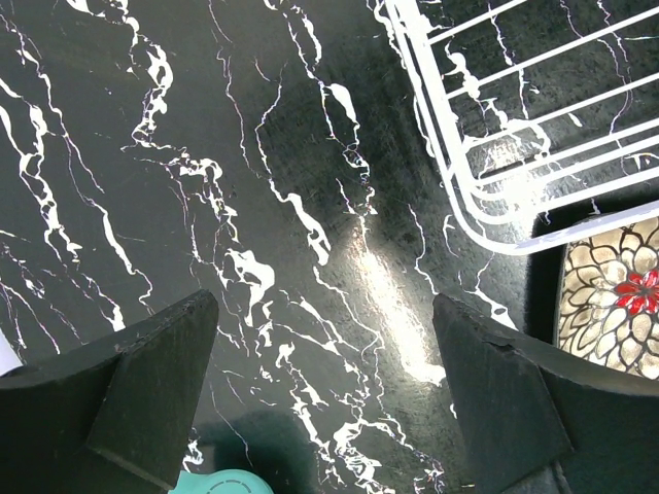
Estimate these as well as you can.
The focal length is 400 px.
[INFO] pixel (369, 215) z distance from camera: 0.26 m
[INFO] depth at pixel (460, 279): 0.26 m
[INFO] pixel (83, 197) depth estimate: 0.30 m
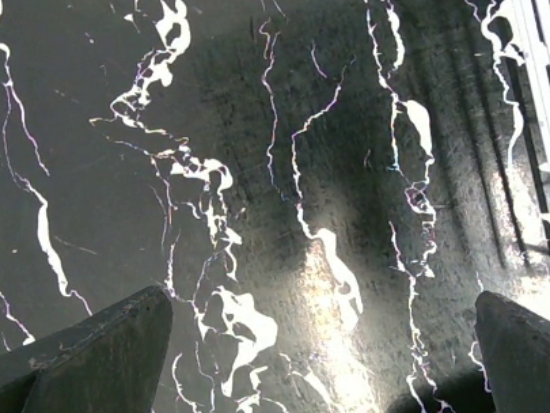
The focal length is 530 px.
[INFO] pixel (395, 367) z distance from camera: 0.26 m
[INFO] depth at pixel (401, 349): 0.26 m
[INFO] pixel (355, 381) depth estimate: 0.26 m
